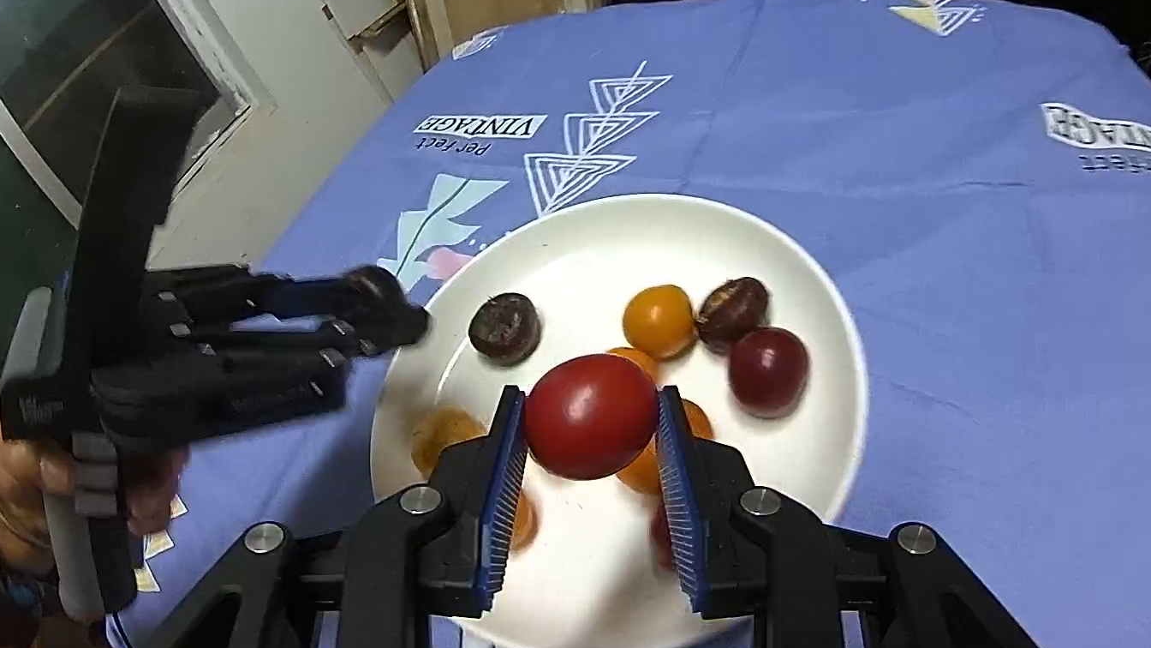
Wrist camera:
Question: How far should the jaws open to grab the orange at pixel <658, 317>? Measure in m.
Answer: It measures about 0.035 metres.

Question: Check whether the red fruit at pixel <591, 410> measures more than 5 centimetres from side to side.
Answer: no

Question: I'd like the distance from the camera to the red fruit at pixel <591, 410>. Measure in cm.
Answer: It's roughly 10.6 centimetres from the lens.

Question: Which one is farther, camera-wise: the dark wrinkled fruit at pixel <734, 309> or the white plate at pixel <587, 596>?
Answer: The dark wrinkled fruit, by depth.

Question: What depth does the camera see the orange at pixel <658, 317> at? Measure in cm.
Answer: Depth: 25.4 centimetres.

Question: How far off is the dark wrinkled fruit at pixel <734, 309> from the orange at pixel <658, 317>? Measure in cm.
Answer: Somewhere around 3.7 centimetres.

